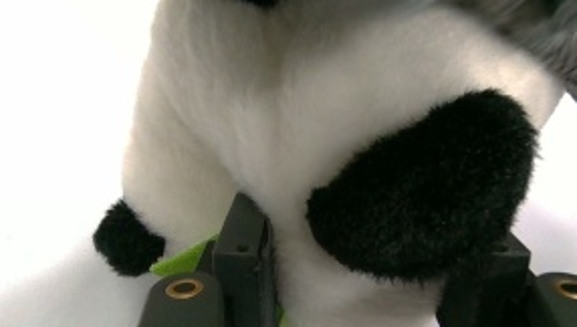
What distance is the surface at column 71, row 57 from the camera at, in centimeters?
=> Approx. 22.2 centimeters.
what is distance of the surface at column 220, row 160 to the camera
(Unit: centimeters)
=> Approx. 10.1 centimeters.
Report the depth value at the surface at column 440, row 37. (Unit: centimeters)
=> Approx. 9.3 centimeters.
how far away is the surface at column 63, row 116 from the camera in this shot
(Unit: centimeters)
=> Approx. 19.9 centimeters.
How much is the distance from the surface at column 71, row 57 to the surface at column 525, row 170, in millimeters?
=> Approx. 216 millimeters.
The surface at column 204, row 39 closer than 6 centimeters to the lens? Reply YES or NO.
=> NO.
